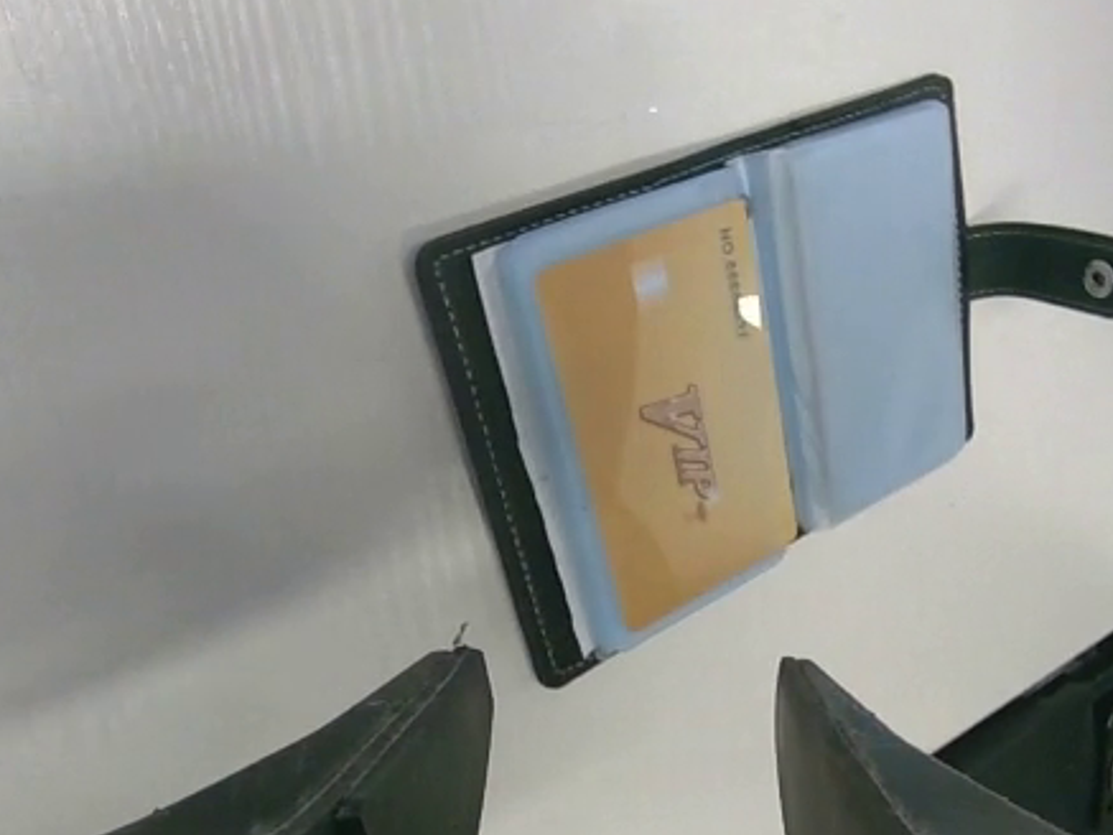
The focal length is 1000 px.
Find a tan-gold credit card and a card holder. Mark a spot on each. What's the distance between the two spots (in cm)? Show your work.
Tan-gold credit card: pixel (655, 332), depth ≈ 21.1 cm
Card holder: pixel (841, 194), depth ≈ 23.3 cm
Offset in the image plane ≈ 5.7 cm
Depth offset = 23.3 - 21.1 = 2.2 cm
Distance = √(offset in the image plane² + depth offset²) = √(5.7² + 2.2²) = 6.1 cm
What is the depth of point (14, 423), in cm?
15.4
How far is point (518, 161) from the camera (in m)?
0.193
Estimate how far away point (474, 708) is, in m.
0.140
